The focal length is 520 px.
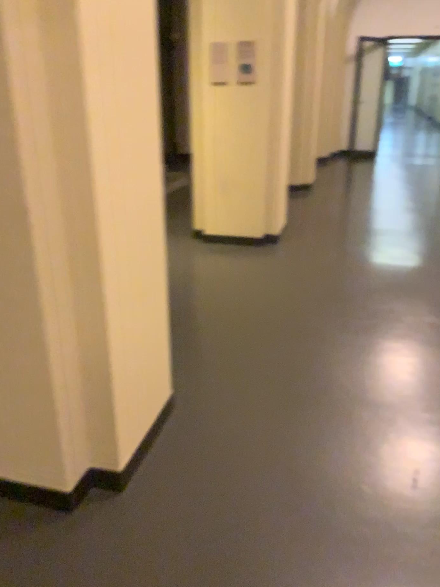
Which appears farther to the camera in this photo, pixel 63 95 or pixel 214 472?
pixel 214 472

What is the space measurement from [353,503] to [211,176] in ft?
10.9

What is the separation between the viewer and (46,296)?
1.60 m

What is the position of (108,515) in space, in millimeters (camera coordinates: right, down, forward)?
(-386, 769, 1814)

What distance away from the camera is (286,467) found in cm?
204

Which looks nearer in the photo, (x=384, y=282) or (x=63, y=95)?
(x=63, y=95)

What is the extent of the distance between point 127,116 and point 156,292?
676 millimetres

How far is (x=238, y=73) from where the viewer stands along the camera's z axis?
14.0ft

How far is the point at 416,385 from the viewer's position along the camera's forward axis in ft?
8.46

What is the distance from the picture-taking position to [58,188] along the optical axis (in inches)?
59.0

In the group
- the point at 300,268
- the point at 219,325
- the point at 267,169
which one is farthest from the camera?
the point at 267,169

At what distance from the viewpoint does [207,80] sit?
4.30 meters

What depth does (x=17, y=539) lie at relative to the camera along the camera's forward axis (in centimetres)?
172

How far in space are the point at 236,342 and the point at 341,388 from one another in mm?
706

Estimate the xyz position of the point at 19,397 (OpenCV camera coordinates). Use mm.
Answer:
(-663, 345, 1730)

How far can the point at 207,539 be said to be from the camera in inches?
67.7

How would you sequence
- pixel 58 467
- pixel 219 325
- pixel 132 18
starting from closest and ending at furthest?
pixel 132 18
pixel 58 467
pixel 219 325

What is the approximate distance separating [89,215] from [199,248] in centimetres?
309

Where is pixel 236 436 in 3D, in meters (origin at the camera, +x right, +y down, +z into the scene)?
(0.07, 0.61, 2.22)

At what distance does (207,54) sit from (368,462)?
11.5ft

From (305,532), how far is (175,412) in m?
0.83

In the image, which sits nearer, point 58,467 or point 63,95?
point 63,95

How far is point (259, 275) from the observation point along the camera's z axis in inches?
160
